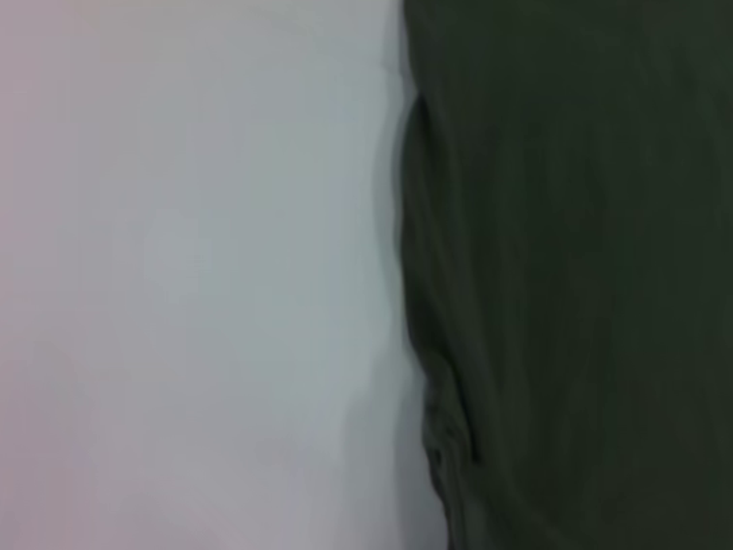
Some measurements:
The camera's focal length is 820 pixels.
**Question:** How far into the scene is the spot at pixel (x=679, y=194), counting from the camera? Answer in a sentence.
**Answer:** The estimated depth of the spot at pixel (x=679, y=194) from the camera is 14.5 in.

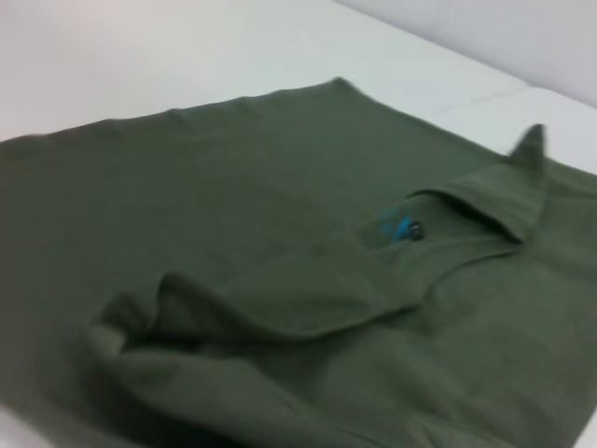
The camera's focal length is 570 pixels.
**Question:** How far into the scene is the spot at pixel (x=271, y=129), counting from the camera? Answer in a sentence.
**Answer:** The estimated depth of the spot at pixel (x=271, y=129) from the camera is 21.7 in.

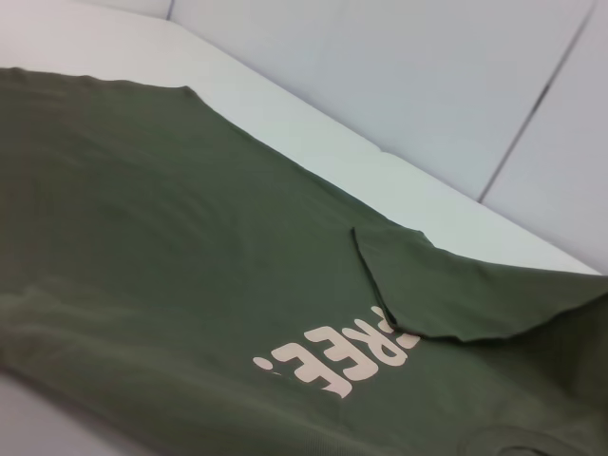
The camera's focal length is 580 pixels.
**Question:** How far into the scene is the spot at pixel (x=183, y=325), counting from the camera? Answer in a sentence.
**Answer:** The estimated depth of the spot at pixel (x=183, y=325) from the camera is 14.6 in.

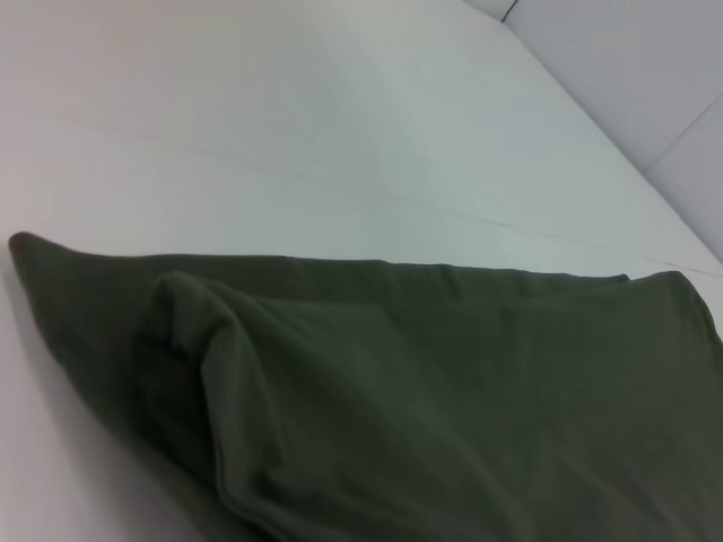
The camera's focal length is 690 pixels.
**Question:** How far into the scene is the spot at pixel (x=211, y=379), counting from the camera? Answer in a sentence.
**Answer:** The estimated depth of the spot at pixel (x=211, y=379) from the camera is 10.4 in.

